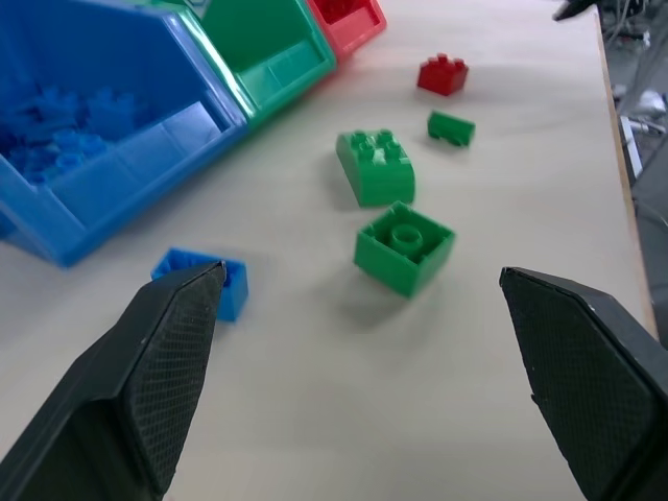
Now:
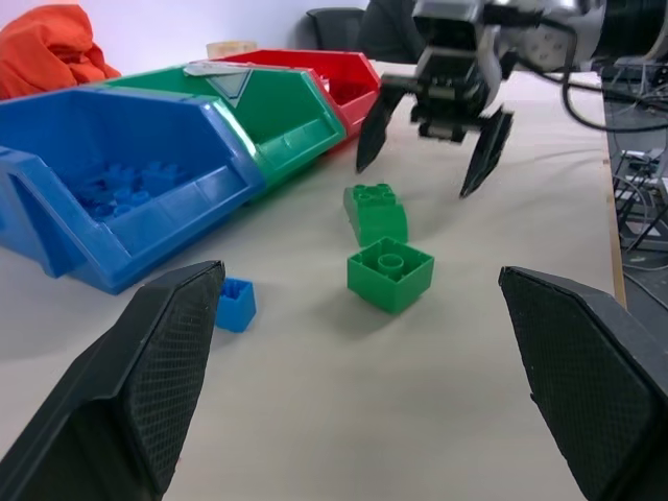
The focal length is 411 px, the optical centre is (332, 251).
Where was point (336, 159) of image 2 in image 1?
[325, 90]
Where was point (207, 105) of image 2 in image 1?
[172, 19]
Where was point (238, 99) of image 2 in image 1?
[204, 7]
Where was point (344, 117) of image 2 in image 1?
[334, 40]
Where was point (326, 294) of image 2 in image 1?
[328, 270]
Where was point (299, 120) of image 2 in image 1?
[280, 40]
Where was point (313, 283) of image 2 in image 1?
[312, 255]
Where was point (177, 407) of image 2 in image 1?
on the gripper
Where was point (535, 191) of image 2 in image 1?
[548, 143]
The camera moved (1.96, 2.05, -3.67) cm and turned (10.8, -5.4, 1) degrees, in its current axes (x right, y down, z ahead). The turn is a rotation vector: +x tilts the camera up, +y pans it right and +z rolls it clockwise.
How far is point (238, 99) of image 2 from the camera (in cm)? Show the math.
Same point in image 1: (204, 7)
Lens distortion: small
Corrected for the turn = (204, 7) rotated by (-10.8, 5.4, -1) degrees = (251, 108)
Shift in x = 251 − 238 = 13 px
Pixels from centre = 251 − 332 = -81 px
Depth = (focal length × move right − pixels from centre × move ahead) / shift = (411 × 1.96 − (-81) × (-3.67)) / 13 = (805.56 − 297.27) / 13 = 508.29 / 13 = 39.1 cm
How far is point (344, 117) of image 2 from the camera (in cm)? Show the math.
Same point in image 1: (334, 40)
Lens distortion: small
Corrected for the turn = (334, 40) rotated by (-10.8, 5.4, -1) degrees = (369, 129)
Shift in x = 369 − 344 = 25 px
Pixels from centre = 369 − 332 = 37 px
Depth = (focal length × move right − pixels from centre × move ahead) / shift = (411 × 1.96 − 37 × (-3.67)) / 25 = (805.56 − (-135.79)) / 25 = 941.35 / 25 = 37.7 cm
